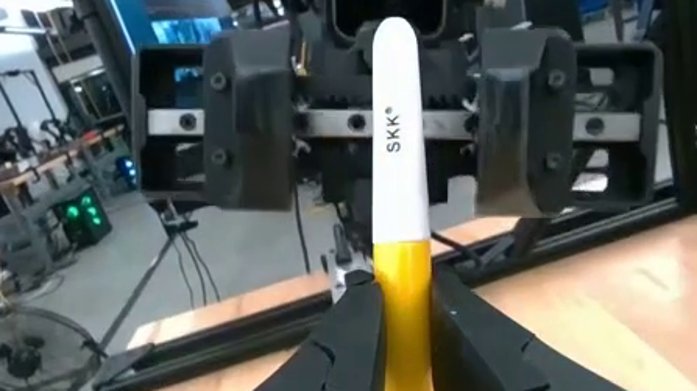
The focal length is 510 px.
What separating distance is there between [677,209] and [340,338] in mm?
625

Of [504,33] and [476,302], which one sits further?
[504,33]

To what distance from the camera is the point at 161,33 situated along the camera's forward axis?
0.945 m

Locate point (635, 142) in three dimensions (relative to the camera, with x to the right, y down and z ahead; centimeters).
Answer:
(9.7, -1.8, 16.9)

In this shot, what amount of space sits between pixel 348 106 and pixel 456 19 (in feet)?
0.191

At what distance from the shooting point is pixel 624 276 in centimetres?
50.6

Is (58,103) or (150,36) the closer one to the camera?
(150,36)

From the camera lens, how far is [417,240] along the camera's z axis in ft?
0.330

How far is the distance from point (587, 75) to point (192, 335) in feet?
1.864

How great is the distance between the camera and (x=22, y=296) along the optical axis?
3643 millimetres

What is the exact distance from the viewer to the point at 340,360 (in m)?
0.068

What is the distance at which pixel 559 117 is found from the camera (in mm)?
156

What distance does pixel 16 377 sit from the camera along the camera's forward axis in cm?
195.6

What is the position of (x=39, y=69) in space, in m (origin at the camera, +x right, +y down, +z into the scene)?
(-2.911, -1.190, 4.760)

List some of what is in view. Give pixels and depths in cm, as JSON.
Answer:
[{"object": "marker", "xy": [398, 153], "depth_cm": 10.6}]

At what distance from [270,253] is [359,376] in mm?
3091

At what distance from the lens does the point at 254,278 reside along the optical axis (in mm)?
2824

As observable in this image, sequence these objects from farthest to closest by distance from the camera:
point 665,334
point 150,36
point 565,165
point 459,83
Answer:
point 150,36
point 665,334
point 459,83
point 565,165
